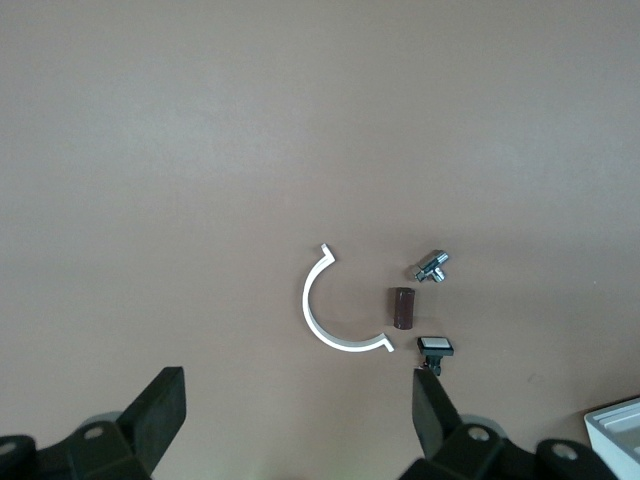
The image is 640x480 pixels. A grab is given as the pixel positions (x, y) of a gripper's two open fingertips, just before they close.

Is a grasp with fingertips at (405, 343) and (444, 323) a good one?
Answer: No

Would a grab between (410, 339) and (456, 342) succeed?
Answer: Yes

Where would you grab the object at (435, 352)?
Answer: [[416, 359], [453, 337]]

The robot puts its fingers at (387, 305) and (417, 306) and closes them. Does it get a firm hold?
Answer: Yes

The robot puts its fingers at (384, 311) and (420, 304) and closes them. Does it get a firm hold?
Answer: Yes

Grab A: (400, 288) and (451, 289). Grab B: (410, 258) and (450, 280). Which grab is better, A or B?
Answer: B

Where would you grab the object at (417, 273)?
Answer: [[422, 254], [443, 282]]

